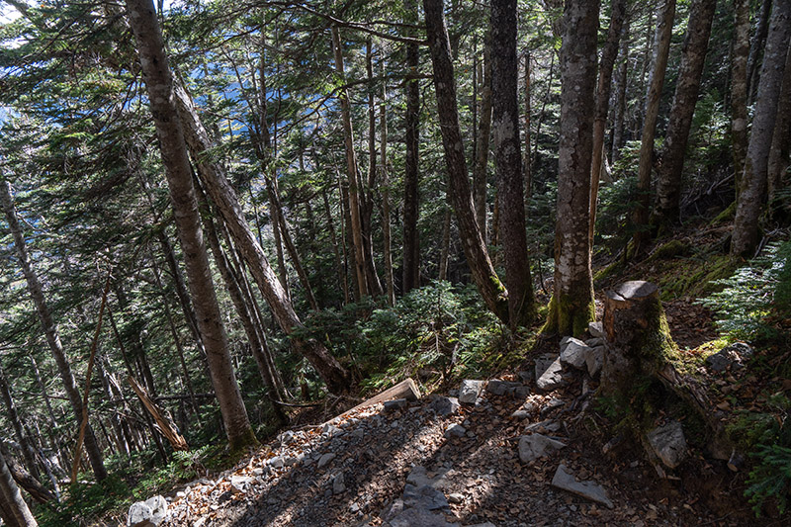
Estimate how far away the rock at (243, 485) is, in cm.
476.6
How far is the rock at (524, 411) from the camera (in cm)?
430.9
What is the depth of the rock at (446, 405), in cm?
488.7
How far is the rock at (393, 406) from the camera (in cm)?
532.8
